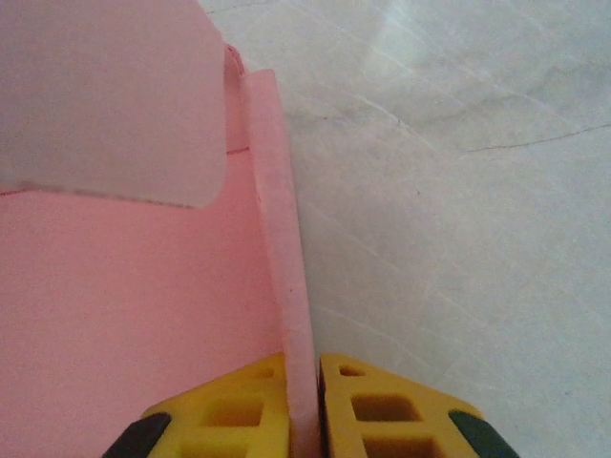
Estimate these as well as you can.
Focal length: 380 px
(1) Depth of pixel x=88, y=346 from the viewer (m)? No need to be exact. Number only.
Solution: 0.12
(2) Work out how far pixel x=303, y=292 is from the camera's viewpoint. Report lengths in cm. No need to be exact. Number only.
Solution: 7
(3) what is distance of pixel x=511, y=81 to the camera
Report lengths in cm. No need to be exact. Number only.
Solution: 10
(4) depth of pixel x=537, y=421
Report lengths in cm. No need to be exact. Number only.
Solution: 10
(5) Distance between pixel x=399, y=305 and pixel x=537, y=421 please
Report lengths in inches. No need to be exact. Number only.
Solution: 2
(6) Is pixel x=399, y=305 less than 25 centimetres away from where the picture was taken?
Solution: Yes
